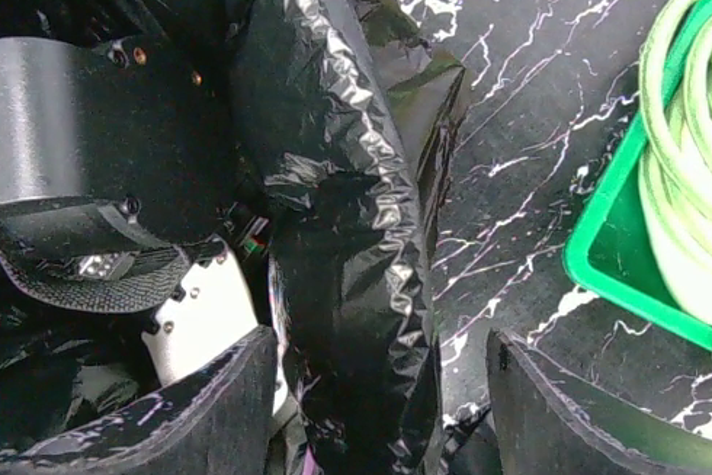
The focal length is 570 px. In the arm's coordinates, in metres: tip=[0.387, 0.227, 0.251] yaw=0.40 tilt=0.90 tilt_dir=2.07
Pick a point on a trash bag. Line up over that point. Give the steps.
Trash bag: pixel (345, 106)
Going straight down, the gripper lands at: (384, 343)
Gap right in the picture ≈ -0.004 m
Gap up in the picture ≈ 0.054 m
Picture right, in the arm's axes = (cos(yaw), sin(yaw)) = (cos(0.40), sin(0.40)) = (0.921, 0.389)
Picture up, in the arm's axes = (-sin(yaw), cos(yaw)) = (-0.389, 0.921)
Move = gap right × picture right + gap up × picture up = -0.004 × (0.921, 0.389) + 0.054 × (-0.389, 0.921) = (-0.025, 0.048) m
Target = tip + move = (0.387, 0.227) + (-0.025, 0.048) = (0.362, 0.275) m
Distance to move = √((-0.025)² + 0.048²) = 0.054 m
Lined up already (within 0.02 m)? 0.054 ≥ 0.02, so no
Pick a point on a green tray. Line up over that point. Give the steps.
Green tray: pixel (609, 259)
Going straight down, the gripper lands at: (384, 343)
Gap right in the picture ≈ 0.117 m
Gap up in the picture ≈ 0.030 m
Picture right, in the arm's axes = (cos(yaw), sin(yaw)) = (cos(0.40), sin(0.40)) = (0.921, 0.389)
Picture up, in the arm's axes = (-sin(yaw), cos(yaw)) = (-0.389, 0.921)
Move = gap right × picture right + gap up × picture up = 0.117 × (0.921, 0.389) + 0.030 × (-0.389, 0.921) = (0.096, 0.073) m
Target = tip + move = (0.387, 0.227) + (0.096, 0.073) = (0.483, 0.300) m
Distance to move = √(0.096² + 0.073²) = 0.121 m
Lined up already (within 0.02 m)? 0.121 ≥ 0.02, so no
